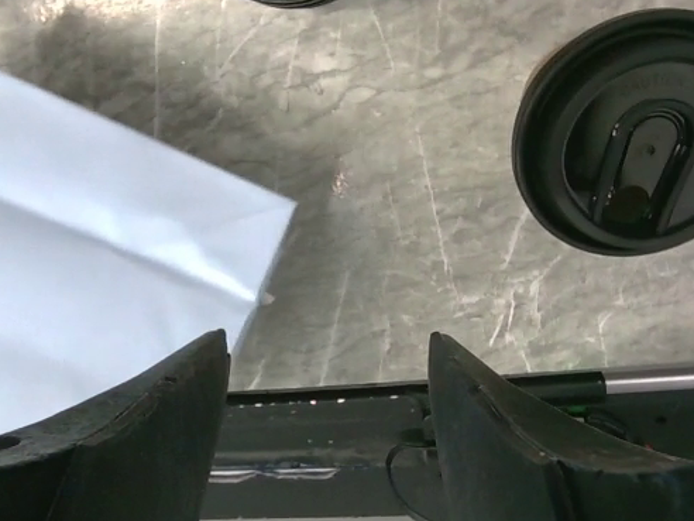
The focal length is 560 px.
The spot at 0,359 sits 22.0 cm from the camera.
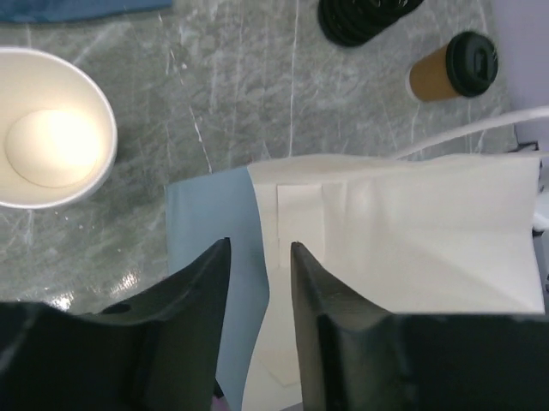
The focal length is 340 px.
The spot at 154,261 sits 37.4 cm from the camera.
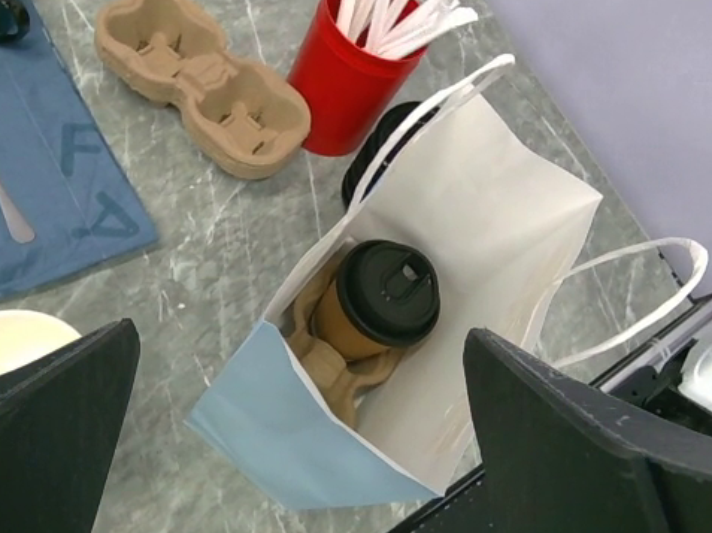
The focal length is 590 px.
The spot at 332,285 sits 46.4 cm from the camera.
